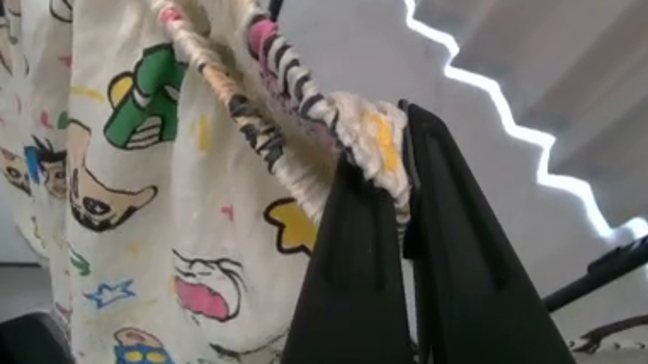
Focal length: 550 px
From where the picture was taken, point column 514, row 73 is about 1.45 m away.
The image puts point column 609, row 91 at a depth of 1.23 m.
From the viewpoint of this photo, point column 633, row 5 is 1.08 m away.
